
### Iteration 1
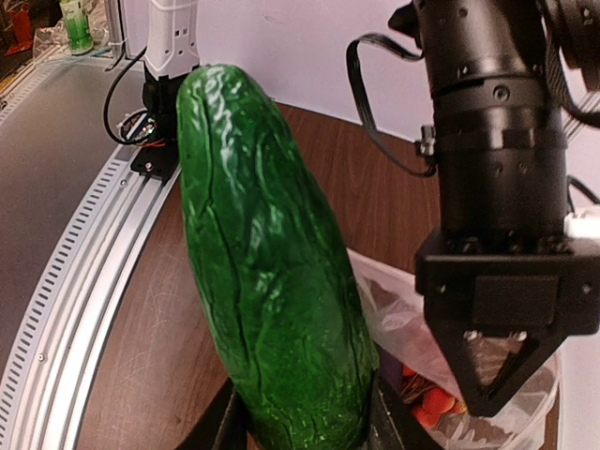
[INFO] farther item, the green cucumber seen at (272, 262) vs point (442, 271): point (442, 271)
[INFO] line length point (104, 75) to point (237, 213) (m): 0.719

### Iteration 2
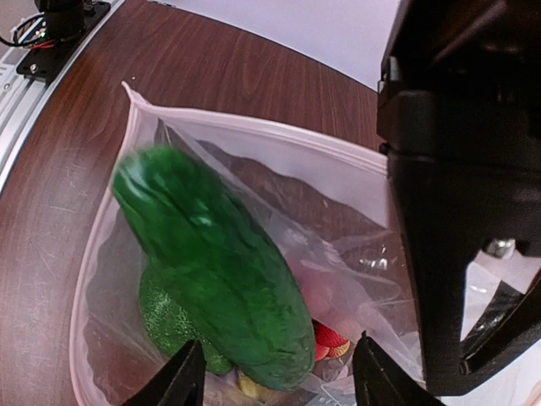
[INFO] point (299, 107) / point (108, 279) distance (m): 0.373
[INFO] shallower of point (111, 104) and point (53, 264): point (53, 264)
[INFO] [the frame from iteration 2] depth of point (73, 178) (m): 0.268

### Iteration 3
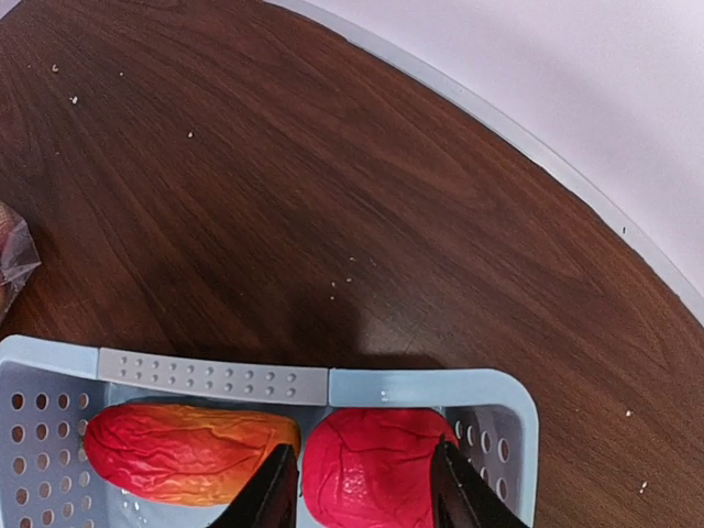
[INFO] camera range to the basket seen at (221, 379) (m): 0.102
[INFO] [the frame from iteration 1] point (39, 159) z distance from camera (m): 0.409
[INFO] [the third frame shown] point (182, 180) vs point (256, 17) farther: point (256, 17)
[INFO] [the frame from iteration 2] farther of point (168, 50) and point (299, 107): point (299, 107)
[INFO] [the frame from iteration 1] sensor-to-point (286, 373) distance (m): 0.066
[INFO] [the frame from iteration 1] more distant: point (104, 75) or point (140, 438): point (104, 75)
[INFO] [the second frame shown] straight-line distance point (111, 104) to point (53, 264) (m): 0.210
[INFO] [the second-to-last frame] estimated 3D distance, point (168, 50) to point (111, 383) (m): 0.450
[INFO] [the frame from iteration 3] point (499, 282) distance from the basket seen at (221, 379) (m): 0.160
